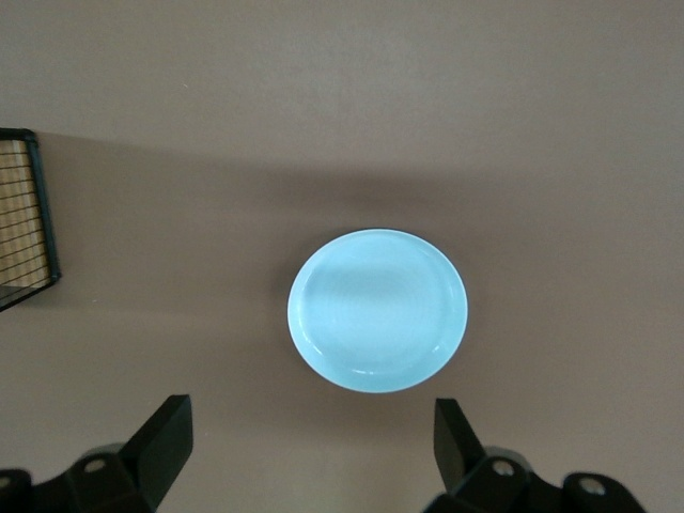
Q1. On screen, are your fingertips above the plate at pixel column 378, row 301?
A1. no

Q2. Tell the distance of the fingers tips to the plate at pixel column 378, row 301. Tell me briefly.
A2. roughly 27.8 centimetres

